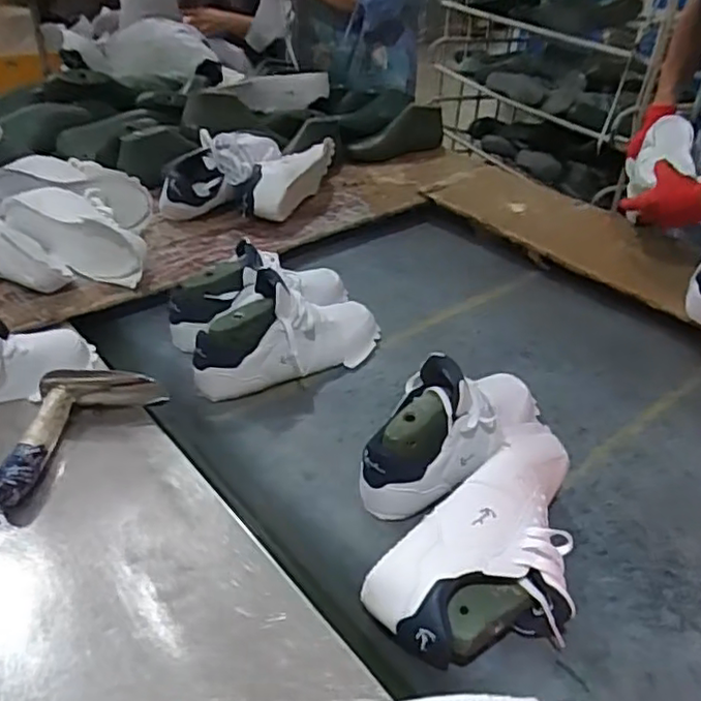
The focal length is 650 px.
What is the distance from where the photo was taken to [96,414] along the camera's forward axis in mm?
753

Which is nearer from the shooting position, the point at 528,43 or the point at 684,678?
the point at 684,678

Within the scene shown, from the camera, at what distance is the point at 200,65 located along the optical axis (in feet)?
5.566

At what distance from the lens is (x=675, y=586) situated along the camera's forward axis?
0.621 m

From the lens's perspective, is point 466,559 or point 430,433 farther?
point 430,433

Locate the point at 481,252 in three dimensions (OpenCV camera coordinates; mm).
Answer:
(238, -177, 1179)

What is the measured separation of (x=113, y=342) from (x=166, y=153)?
1.827ft

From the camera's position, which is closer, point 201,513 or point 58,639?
point 58,639

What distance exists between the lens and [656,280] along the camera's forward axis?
3.610ft

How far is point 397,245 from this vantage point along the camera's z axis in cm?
121.5

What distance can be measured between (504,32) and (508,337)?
1.827m

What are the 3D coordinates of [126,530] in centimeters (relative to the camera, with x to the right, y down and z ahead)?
(-21.2, 17.1, 61.5)

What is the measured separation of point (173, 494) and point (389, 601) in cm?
24.2

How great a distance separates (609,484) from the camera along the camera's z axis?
0.742 meters

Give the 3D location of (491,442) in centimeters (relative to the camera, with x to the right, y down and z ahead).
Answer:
(15.8, 10.3, 72.9)

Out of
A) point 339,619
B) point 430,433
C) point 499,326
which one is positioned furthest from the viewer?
point 499,326

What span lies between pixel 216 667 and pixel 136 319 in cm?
55.4

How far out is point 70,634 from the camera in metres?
0.529

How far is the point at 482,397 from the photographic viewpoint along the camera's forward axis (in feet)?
2.382

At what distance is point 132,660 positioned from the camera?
512 mm

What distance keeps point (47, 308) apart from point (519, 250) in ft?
2.547

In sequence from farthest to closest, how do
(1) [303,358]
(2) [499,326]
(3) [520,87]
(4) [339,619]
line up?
(3) [520,87] → (2) [499,326] → (1) [303,358] → (4) [339,619]

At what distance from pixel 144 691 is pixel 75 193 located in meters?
0.787
